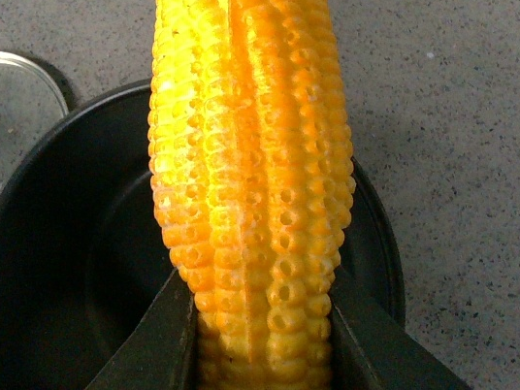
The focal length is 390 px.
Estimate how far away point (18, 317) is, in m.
0.171
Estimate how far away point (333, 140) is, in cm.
7.9
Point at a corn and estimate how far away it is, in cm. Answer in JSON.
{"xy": [250, 148], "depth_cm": 7.3}
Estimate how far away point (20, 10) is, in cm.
29.5
